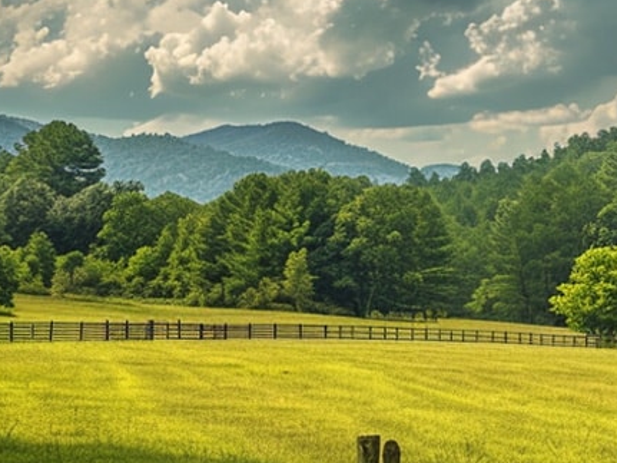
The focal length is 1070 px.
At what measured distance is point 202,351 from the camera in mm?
62758

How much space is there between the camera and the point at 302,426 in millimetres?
30399

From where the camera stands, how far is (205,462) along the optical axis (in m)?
23.1

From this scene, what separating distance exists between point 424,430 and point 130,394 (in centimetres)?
1251

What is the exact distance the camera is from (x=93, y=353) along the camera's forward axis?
58.8 metres

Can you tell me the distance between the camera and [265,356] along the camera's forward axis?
59.8 metres

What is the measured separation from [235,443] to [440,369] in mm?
29022

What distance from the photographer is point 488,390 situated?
4357 centimetres

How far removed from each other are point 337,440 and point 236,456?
13.1 ft

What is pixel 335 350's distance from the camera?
6603cm

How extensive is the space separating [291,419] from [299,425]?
1.41 meters

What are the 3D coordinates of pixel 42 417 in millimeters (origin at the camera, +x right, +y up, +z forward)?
(-7352, -5196, 30465)

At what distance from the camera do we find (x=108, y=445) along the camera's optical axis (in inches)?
993

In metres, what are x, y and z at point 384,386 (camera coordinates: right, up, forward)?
(3.15, -6.37, 43.93)

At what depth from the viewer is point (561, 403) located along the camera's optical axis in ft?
128

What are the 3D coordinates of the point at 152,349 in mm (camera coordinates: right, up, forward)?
(-9177, -7011, 64702)
